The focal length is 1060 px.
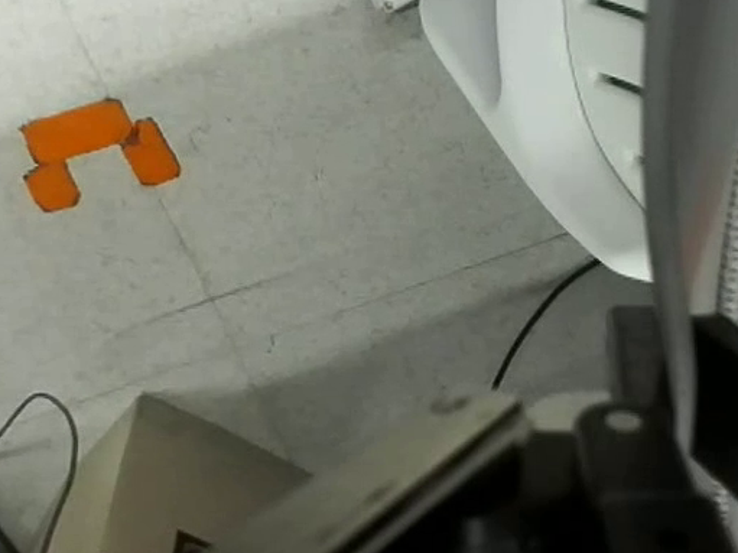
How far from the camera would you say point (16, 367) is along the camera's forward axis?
4.183 feet

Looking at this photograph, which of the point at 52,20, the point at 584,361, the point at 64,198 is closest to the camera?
the point at 52,20

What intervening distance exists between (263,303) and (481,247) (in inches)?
10.29

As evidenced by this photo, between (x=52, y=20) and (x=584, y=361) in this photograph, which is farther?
(x=584, y=361)

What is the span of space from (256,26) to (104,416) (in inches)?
20.03

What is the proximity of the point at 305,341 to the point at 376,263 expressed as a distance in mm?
132

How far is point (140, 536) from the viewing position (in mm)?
1119

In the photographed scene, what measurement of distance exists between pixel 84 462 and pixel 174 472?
15.8 cm

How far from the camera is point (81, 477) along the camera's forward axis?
1.289 metres

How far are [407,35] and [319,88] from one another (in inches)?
4.32

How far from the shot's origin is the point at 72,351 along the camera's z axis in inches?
50.03

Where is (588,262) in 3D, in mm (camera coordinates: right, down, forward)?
(263, -17, 1247)

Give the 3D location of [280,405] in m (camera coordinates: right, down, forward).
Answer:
(-0.105, 0.157, 1.318)

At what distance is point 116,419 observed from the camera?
131.4 centimetres

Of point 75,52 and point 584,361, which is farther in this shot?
point 584,361

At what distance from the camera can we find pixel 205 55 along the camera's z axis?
3.678 feet

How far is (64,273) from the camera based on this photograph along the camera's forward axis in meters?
1.225

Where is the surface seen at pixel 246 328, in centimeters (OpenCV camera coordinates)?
(-14.1, 6.1, 126.7)

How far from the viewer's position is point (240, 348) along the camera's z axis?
4.198 feet

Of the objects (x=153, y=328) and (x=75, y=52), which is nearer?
(x=75, y=52)

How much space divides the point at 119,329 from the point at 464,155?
0.444 m

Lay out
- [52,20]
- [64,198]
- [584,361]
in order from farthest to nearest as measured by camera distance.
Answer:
[584,361]
[64,198]
[52,20]

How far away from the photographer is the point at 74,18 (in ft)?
3.613
